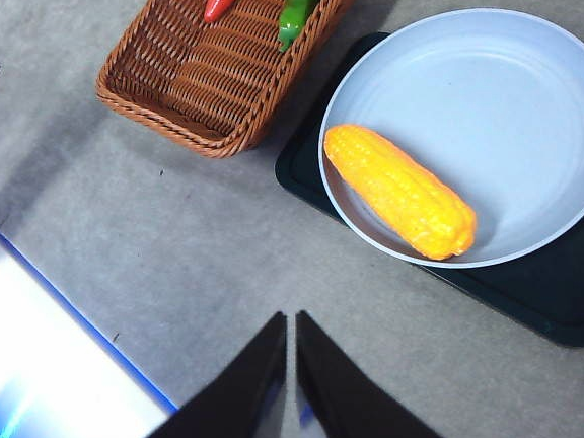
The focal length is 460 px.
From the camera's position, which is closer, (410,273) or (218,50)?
(410,273)

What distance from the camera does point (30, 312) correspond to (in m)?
0.449

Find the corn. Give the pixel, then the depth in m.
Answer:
(399, 190), 0.308 m

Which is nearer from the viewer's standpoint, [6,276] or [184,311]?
[184,311]

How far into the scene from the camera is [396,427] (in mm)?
70

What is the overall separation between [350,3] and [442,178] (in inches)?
7.37

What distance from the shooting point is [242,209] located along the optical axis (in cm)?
40.3

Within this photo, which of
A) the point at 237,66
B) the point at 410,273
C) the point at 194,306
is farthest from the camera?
the point at 237,66

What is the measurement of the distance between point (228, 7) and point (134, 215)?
0.238 metres

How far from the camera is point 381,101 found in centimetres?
37.6

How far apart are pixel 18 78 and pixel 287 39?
40.6cm

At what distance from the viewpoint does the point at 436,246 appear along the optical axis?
0.292m

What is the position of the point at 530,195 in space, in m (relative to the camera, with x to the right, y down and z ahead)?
(0.161, -0.016, 0.312)

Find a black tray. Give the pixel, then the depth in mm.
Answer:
(555,297), 289 mm

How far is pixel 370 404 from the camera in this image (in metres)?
0.076

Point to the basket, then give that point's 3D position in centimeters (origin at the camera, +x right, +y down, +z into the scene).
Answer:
[191,125], at (-9.0, -8.4, 40.9)

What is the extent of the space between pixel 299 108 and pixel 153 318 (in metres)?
0.227

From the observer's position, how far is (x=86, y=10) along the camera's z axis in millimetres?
591

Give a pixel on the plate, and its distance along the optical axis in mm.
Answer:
(524,85), 338 mm

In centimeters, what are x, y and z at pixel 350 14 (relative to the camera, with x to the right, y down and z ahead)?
(5.4, -19.1, 42.7)

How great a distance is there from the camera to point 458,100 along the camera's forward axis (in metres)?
0.354
